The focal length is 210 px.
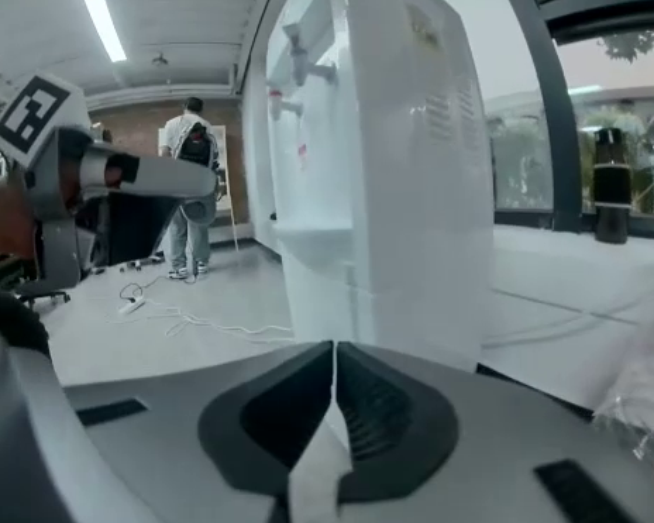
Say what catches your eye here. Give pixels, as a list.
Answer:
- person (196, 143)

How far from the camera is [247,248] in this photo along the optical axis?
116.77 inches

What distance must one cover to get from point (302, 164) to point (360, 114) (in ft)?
0.636

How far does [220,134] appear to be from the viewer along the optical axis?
9.152ft

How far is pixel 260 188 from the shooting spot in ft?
8.214

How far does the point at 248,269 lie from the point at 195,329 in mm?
993

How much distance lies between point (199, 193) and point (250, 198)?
3.274 m

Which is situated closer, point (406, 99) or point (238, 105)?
point (406, 99)

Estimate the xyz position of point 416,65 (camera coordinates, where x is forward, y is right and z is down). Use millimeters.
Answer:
(156, 92, -202)

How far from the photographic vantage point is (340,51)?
0.138 metres

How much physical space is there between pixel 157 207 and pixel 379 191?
0.615ft

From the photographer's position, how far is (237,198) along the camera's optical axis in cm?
324.0

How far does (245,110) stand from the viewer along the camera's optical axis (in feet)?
8.533

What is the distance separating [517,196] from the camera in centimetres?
56.0

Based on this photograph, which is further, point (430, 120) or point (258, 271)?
point (258, 271)

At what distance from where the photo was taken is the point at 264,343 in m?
0.805

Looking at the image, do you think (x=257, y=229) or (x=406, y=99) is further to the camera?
(x=257, y=229)

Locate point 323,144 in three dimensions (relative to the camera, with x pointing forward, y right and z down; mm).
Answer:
(253, -6, -153)
